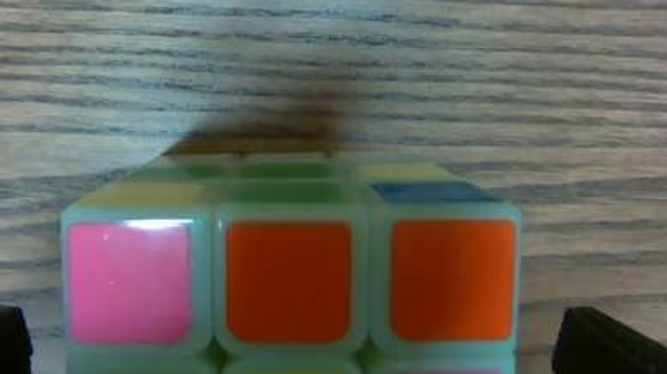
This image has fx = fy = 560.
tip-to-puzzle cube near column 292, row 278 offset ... 1 mm to the right; 28 mm up; 19 mm back.
